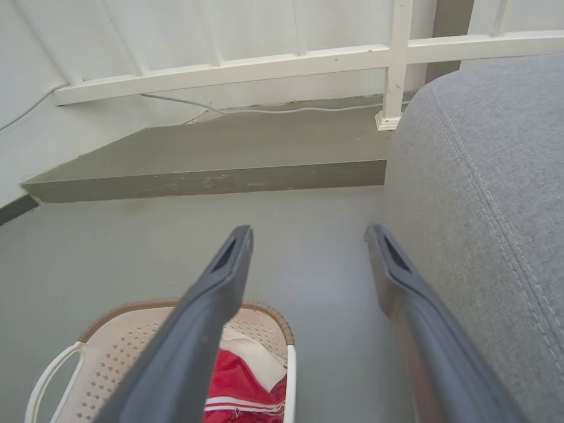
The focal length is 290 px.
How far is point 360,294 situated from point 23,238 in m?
0.84

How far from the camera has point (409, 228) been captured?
0.28 meters

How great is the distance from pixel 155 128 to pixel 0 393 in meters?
0.71

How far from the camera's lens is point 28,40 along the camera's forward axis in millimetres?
655

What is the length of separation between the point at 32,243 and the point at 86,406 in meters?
0.55

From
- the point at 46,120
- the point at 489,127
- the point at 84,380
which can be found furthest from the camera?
the point at 46,120

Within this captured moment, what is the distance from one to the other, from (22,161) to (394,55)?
95.6 centimetres

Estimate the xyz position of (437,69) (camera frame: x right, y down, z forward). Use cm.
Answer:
(41.5, -38.1, 73.0)

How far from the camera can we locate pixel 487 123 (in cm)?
22.9

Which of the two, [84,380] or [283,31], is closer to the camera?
[84,380]

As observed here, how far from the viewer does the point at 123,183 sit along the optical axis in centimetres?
74.9

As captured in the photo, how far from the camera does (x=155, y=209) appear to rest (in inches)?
28.85

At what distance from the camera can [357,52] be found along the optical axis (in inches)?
22.95

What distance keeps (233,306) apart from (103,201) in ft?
2.79

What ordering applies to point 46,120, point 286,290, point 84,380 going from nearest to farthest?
1. point 84,380
2. point 286,290
3. point 46,120

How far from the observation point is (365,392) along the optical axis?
384mm

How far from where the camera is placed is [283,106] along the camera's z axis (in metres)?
0.87

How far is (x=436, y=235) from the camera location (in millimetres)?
225

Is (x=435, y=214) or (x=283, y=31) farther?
(x=283, y=31)

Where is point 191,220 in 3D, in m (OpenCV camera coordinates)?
(-0.209, 0.020, 0.683)

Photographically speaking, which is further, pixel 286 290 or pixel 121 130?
pixel 121 130

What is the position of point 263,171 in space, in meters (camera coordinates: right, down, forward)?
(-0.041, -0.093, 0.667)

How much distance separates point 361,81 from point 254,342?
741 millimetres
